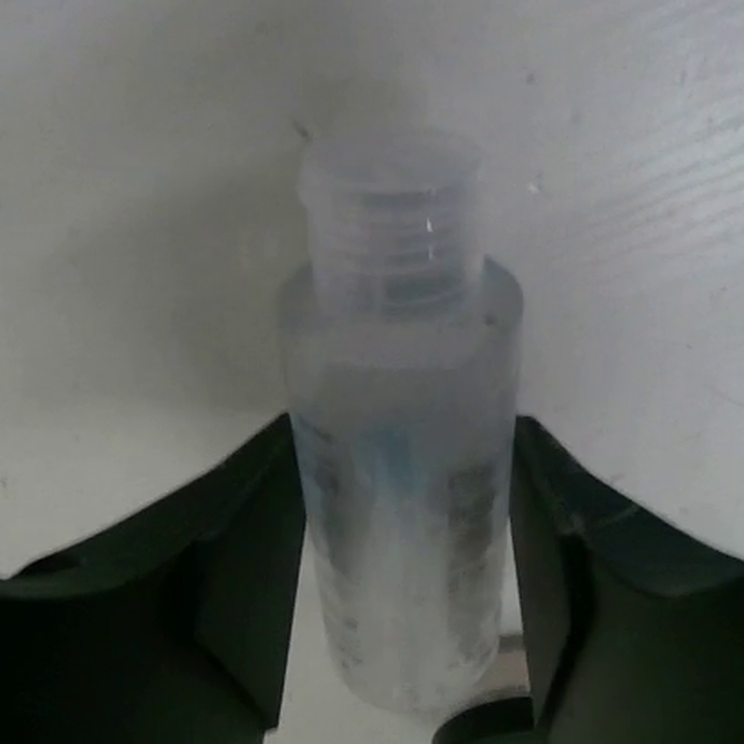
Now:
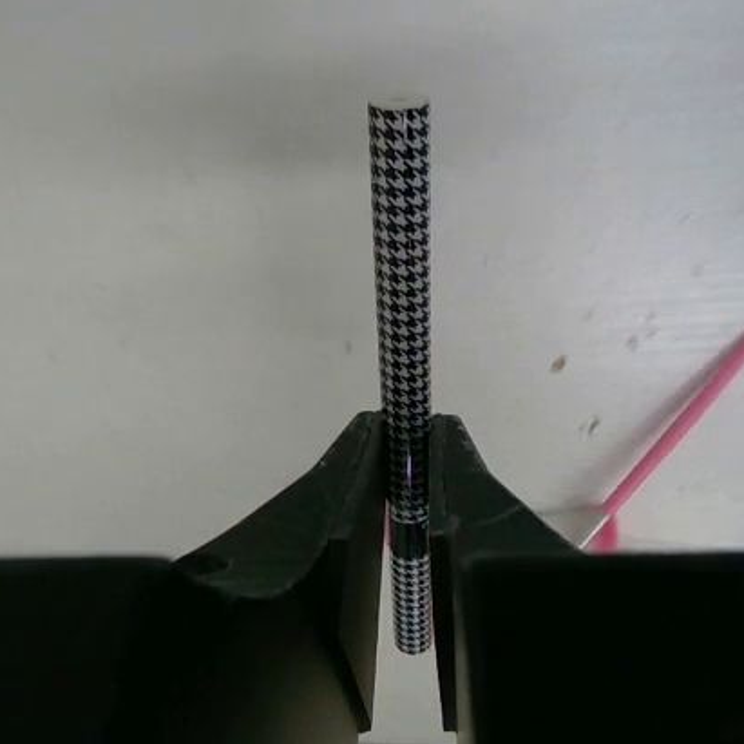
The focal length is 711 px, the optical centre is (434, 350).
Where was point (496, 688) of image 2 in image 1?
on the gripper
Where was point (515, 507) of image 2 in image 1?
on the gripper
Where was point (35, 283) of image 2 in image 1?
hidden
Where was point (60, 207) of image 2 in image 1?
hidden
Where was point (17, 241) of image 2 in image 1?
hidden
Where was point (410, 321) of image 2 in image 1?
moved
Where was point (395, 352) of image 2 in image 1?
moved
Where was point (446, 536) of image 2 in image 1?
on the gripper
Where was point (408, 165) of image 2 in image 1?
moved
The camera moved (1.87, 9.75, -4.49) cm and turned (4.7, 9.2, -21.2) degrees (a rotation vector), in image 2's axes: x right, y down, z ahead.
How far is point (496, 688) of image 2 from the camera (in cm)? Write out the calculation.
Same point in image 1: it moves with the camera, so can't triangulate
Depth ≈ 3.0 cm
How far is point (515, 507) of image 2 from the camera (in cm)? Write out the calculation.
Same point in image 1: it moves with the camera, so can't triangulate
Depth ≈ 9.3 cm
